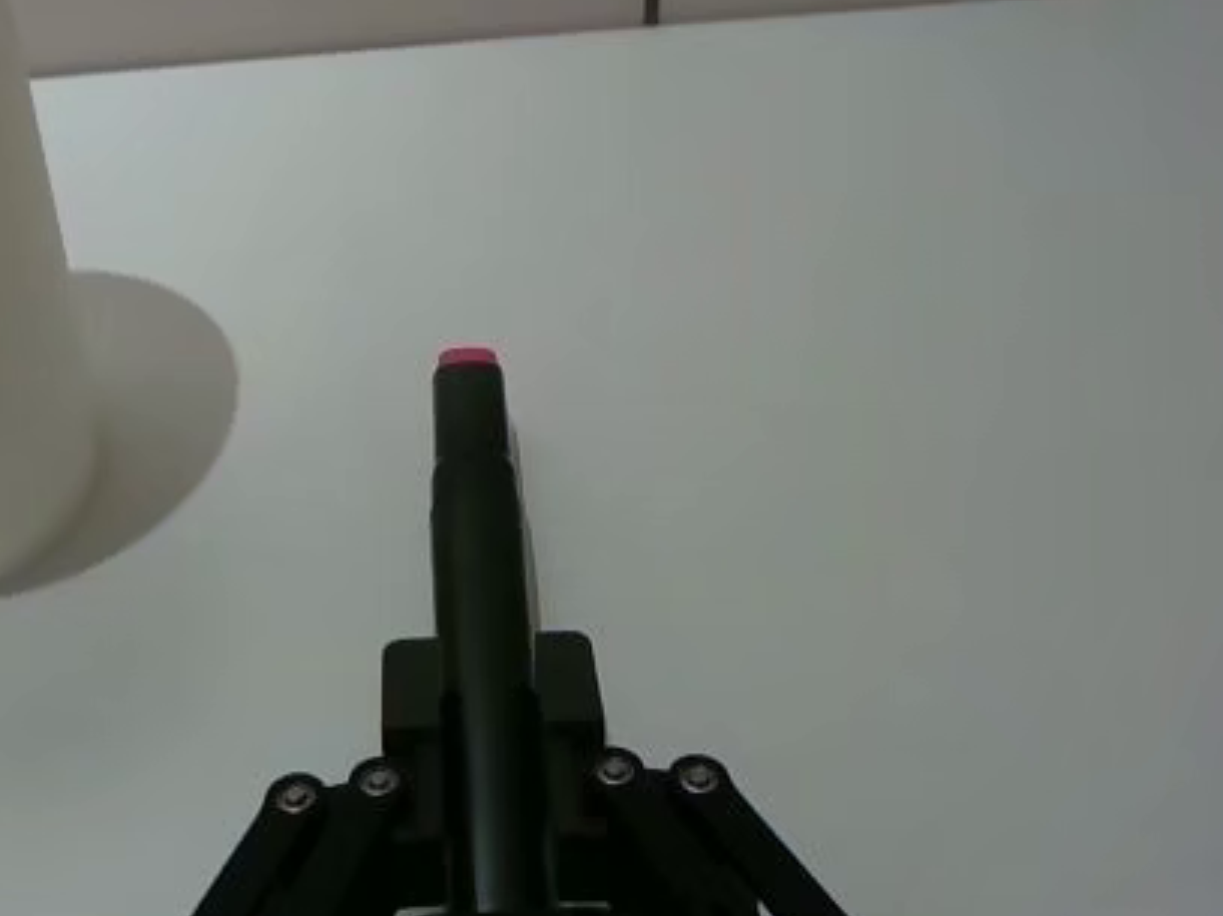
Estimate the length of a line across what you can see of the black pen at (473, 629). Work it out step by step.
Real span ~ 1.4 cm
Endpoints: (438, 631), (537, 626)
Apparent span = sqrt((537 - 438)**2 + (631 - 626)**2) = 99 px
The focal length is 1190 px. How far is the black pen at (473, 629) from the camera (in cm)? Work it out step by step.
Depth = focal length * real span / apparent span = 1190 * 1.4 / 99 = 16.8 cm
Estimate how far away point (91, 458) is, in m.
0.236
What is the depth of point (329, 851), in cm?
13.3
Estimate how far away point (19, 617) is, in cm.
21.7
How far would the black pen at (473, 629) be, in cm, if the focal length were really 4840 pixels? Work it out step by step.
Depth = focal length * real span / apparent span = 4840 * 1.4 / 99 = 68.4 cm
